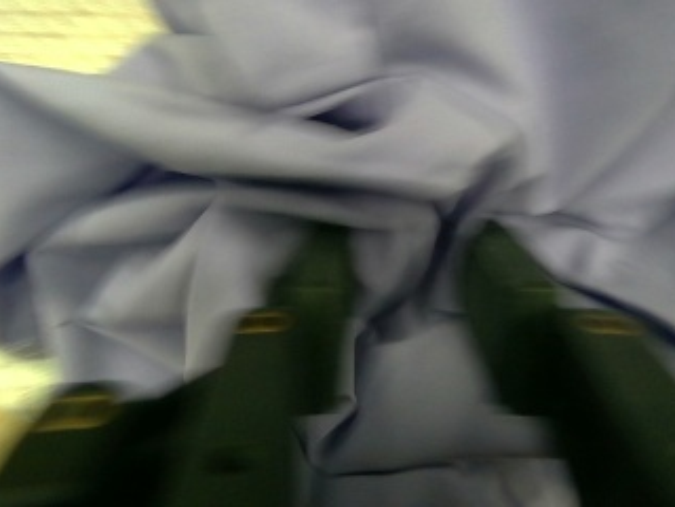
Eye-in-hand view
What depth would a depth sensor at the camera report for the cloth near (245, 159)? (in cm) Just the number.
9

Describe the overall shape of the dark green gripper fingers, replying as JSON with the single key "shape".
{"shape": "long and narrow"}

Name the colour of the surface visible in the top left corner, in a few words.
Pale yellow

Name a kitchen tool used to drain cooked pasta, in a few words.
A colander

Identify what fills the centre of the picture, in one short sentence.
It is a crumpled piece of fabric.

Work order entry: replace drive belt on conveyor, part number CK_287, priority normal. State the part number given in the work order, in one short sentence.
The part number is CK_287.

